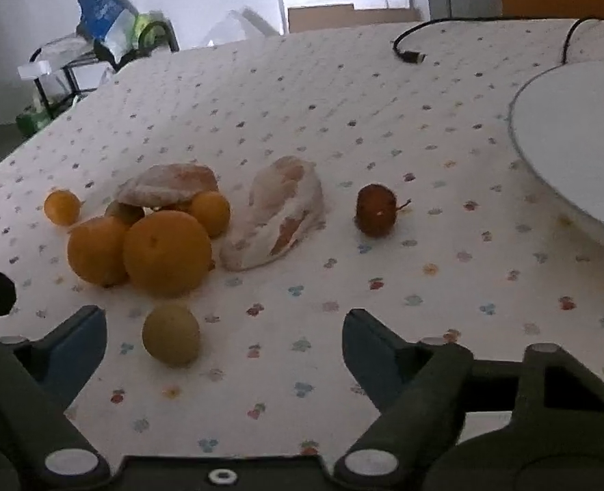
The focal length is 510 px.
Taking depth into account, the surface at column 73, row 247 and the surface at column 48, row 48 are 73.9 inches apart.
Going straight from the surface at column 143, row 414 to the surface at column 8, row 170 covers 12.7 inches.
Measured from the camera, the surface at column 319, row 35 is 20.6 inches away.
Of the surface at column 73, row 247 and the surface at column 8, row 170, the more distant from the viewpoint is the surface at column 8, row 170.
